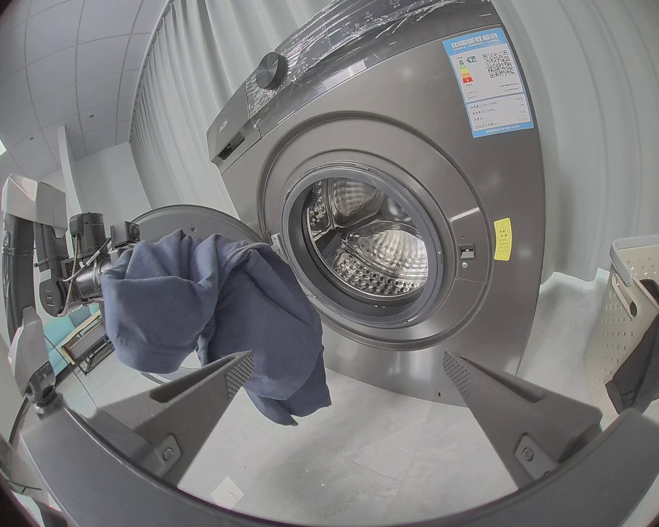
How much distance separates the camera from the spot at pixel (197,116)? It's roughly 44.3 in from the lens.
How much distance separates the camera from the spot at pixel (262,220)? It's roughly 18.0 in from the lens.
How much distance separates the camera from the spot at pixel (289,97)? It's roughly 9.7 in from the lens.
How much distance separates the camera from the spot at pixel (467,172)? It's roughly 7.2 in from the lens.
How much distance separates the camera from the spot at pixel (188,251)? It's roughly 8.1 in from the lens.
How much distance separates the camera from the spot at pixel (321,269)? It's roughly 20.2 in from the lens.
